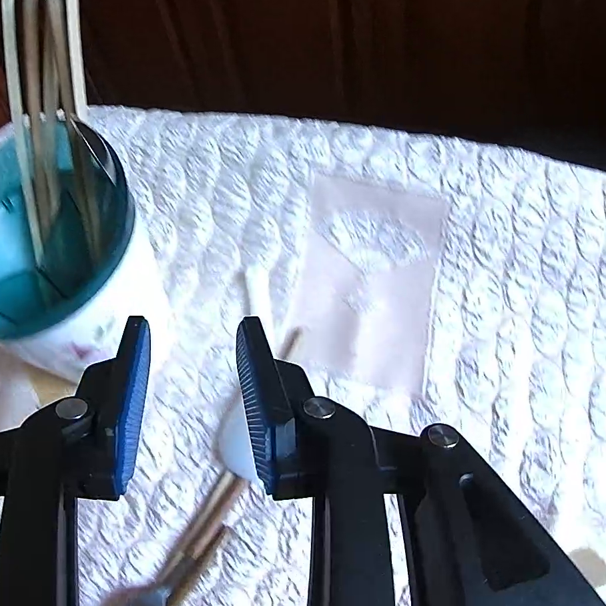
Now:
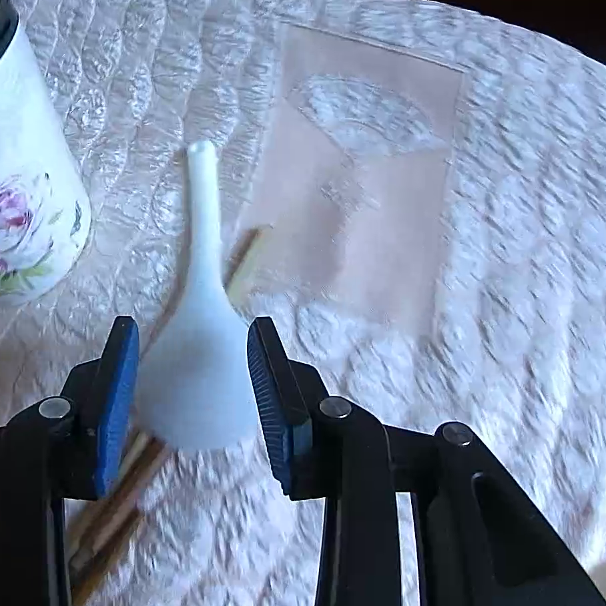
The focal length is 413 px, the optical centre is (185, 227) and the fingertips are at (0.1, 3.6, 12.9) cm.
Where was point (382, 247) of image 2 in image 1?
[385, 336]
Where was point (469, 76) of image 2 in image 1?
[450, 202]
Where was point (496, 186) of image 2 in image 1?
[470, 282]
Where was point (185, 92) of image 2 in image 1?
[239, 225]
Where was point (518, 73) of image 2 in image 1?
[489, 193]
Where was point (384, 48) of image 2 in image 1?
[387, 187]
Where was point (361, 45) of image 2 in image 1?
[370, 186]
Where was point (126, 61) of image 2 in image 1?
[190, 197]
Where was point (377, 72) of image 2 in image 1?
[381, 205]
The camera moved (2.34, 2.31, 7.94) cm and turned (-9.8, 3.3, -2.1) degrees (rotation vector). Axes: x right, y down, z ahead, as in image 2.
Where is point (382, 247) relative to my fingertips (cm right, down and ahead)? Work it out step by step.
Match in image 1: (385, 336)
Lens distortion: too large to triangulate
Depth ≈ 16.5 cm
Right of the camera ≈ 8.5 cm
Down from the camera ≈ 0.9 cm
Offset = (right, down, depth) - fingertips = (8.5, 0.9, 16.5) - (0.1, 3.6, 12.9) = (8.4, -2.7, 3.6) cm
Between the fingers? no
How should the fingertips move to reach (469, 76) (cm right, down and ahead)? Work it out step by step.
Match in image 1: (450, 202)
Lens distortion: too large to triangulate
Depth ≈ 15.8 cm
Right of the camera ≈ 14.0 cm
Down from the camera ≈ -7.5 cm
Offset = (right, down, depth) - fingertips = (14.0, -7.5, 15.8) - (0.1, 3.6, 12.9) = (13.9, -11.1, 2.9) cm
Between the fingers? no
